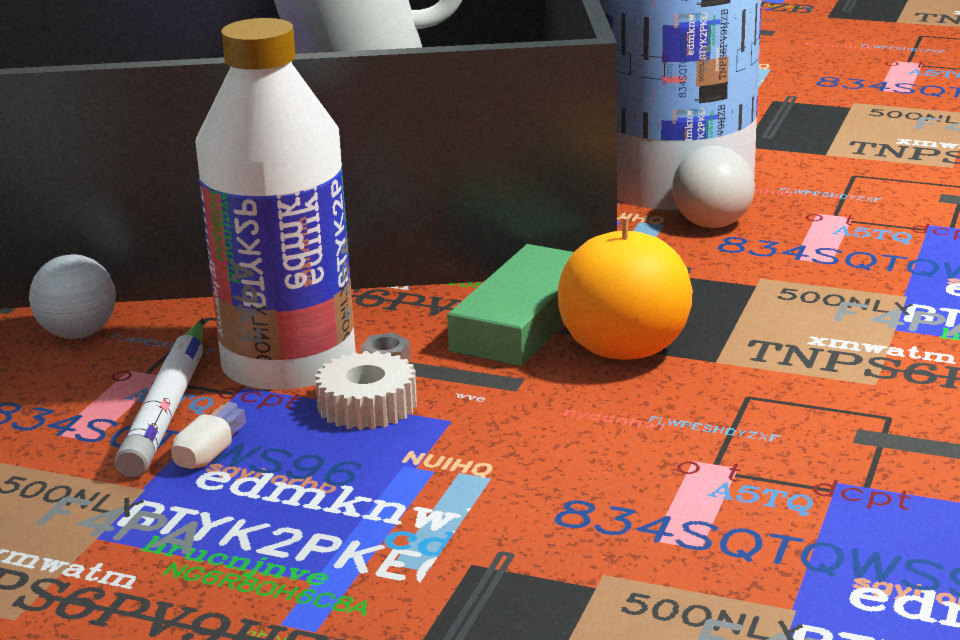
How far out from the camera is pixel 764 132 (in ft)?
3.41

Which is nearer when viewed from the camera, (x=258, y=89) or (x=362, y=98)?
(x=258, y=89)

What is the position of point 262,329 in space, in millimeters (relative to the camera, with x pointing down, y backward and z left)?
(4, -761, 95)

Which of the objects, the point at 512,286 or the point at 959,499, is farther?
the point at 512,286

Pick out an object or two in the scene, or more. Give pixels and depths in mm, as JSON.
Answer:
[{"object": "bottle", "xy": [274, 215], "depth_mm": 736}, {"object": "box", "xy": [511, 308], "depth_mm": 793}]

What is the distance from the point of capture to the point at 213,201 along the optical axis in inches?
29.29

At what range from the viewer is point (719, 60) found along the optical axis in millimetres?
905

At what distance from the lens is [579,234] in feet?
2.82

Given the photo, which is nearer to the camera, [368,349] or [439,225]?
[368,349]

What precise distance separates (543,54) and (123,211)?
21.6cm

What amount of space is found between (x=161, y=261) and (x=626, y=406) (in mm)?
251

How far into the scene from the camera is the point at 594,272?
2.496 ft

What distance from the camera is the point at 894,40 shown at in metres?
1.19

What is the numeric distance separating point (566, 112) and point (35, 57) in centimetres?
42.8

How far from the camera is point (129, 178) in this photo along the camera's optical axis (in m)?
0.83

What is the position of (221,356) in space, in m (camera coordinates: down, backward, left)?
(0.017, -0.789, 0.117)

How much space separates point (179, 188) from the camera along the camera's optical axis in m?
0.83

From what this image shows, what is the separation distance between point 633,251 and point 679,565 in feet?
0.56
